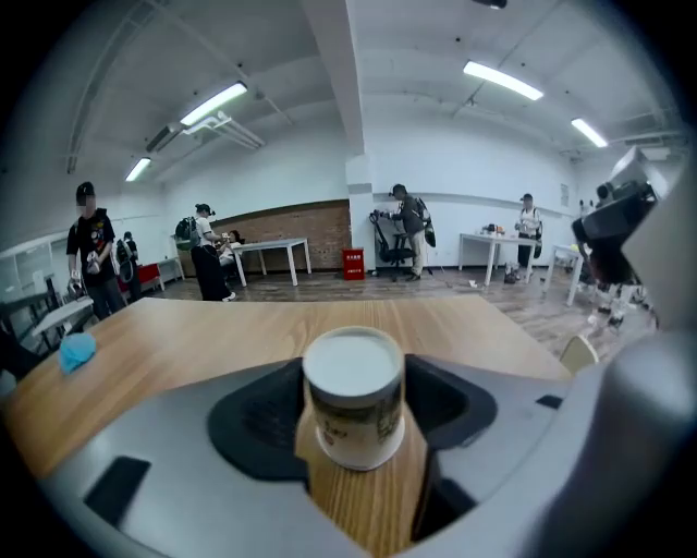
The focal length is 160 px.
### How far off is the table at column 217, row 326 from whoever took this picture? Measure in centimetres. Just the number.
29

